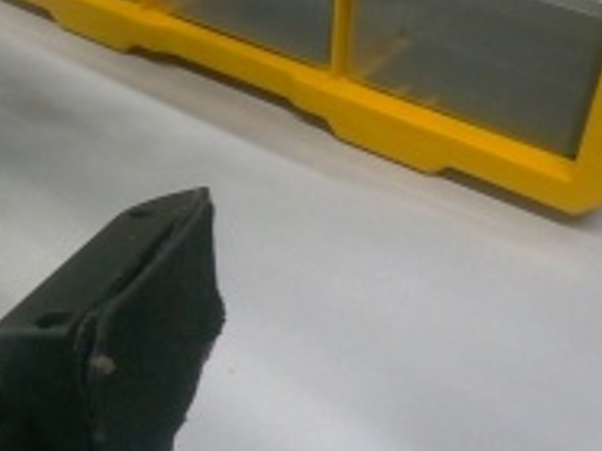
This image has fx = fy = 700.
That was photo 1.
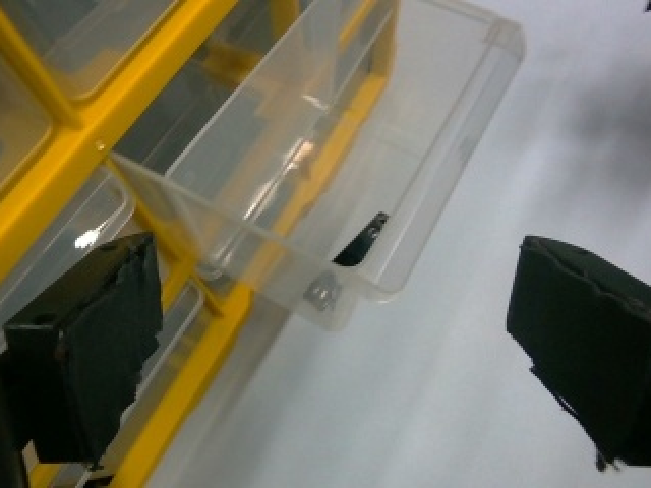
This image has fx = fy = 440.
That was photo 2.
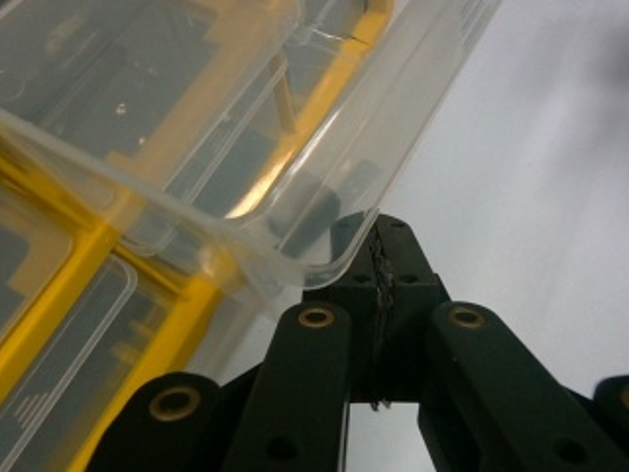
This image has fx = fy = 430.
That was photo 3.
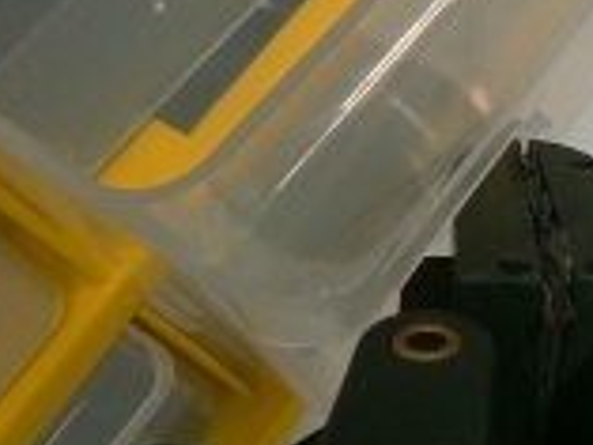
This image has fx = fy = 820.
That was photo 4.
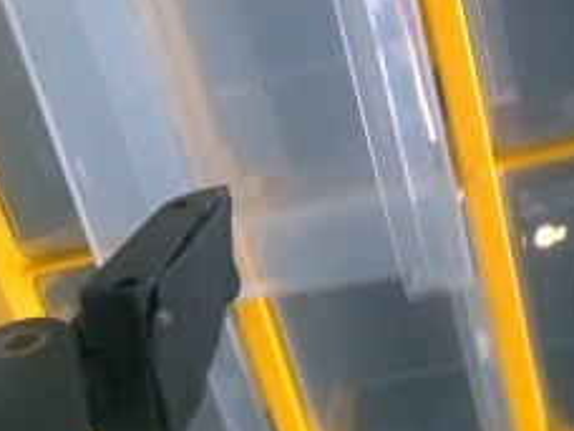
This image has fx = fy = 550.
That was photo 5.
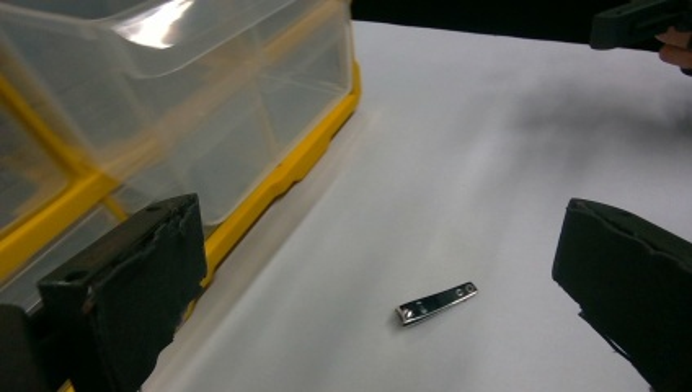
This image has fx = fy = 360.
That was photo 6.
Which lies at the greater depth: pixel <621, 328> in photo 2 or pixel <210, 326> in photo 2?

pixel <210, 326> in photo 2

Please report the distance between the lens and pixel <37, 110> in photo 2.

11.6 cm

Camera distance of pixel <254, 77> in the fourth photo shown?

16.2 cm

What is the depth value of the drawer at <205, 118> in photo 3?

17.3 cm

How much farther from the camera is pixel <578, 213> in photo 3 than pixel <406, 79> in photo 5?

8.7 cm

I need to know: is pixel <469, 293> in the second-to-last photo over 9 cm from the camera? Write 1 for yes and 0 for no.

1

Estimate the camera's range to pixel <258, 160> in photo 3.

25.2 cm

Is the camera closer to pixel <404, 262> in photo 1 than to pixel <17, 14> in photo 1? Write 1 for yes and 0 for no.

1

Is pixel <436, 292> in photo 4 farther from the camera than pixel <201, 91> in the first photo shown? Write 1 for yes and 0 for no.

0

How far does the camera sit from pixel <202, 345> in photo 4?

19.2 cm

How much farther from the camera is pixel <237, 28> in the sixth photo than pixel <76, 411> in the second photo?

14.3 cm

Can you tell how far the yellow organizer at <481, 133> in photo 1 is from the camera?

29.4 cm

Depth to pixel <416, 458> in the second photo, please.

28.0 cm

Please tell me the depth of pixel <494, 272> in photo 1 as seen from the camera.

26.0 cm

